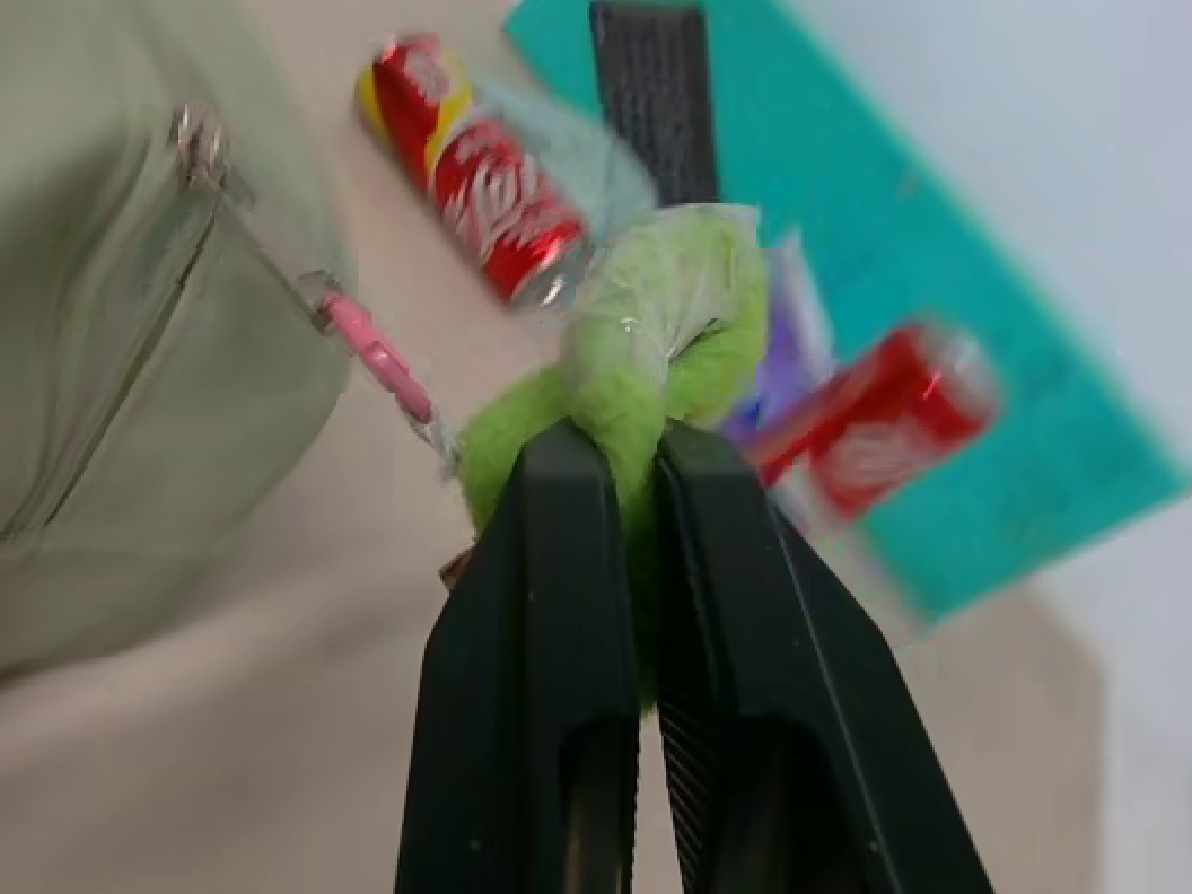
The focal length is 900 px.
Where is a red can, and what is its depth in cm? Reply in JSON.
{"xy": [486, 186], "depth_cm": 41.5}
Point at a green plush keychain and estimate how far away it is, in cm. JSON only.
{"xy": [662, 344], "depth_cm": 9.6}
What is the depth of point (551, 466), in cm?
7.8
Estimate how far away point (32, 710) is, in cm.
20.4
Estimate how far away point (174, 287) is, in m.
0.141
